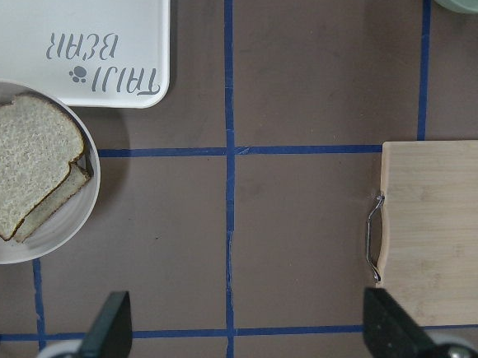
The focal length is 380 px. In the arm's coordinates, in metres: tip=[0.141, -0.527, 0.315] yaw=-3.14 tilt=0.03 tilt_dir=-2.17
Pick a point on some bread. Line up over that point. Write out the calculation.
Bread: pixel (11, 156)
Going straight down, the gripper lands at: (221, 190)
Offset right in the image ~ -0.228 m
Offset up in the image ~ 0.049 m
Image right, in the arm's axes = (cos(yaw), sin(yaw)) = (cos(-3.14), sin(-3.14)) = (-1.000, -0.002)
Image up, in the arm's axes = (-sin(yaw), cos(yaw)) = (0.002, -1.000)
Move = offset right * image right + offset up * image up = -0.228 * (-1.000, -0.002) + 0.049 * (0.002, -1.000) = (0.228, -0.049) m
Target = tip + move = (0.141, -0.527) + (0.228, -0.049) = (0.369, -0.576) m
Length of the move = sqrt(0.228**2 + (-0.049)**2) = 0.233 m
Lined up already (within 0.02 m)? 0.233 >= 0.02, so no
